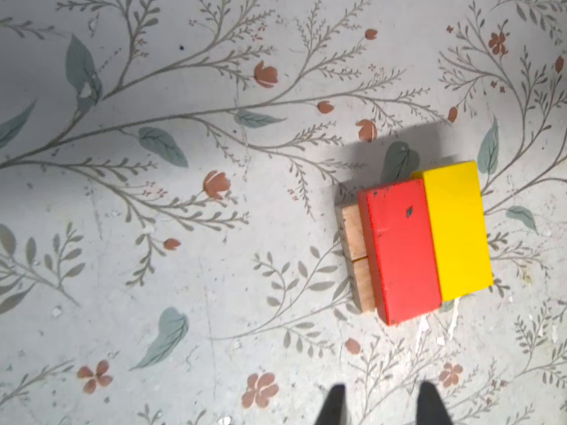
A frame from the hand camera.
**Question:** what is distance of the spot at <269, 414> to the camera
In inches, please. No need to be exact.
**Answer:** 8 inches

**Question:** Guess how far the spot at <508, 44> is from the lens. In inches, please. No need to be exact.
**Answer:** 8 inches

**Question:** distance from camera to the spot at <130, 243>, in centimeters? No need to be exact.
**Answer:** 20 centimeters

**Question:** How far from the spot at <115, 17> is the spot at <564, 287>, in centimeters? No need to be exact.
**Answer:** 28 centimeters

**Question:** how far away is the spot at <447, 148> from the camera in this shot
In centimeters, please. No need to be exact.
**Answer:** 21 centimeters

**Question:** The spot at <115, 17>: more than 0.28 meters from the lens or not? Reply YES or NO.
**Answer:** NO

